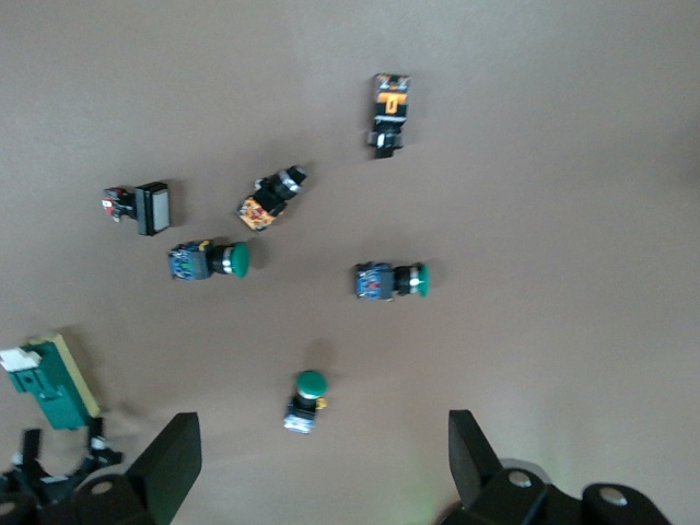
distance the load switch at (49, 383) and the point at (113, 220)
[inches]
8.2 in
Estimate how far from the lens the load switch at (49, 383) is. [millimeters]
485 mm
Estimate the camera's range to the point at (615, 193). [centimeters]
45.1 cm
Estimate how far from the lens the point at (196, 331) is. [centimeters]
51.1 cm
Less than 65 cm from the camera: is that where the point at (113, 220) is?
yes
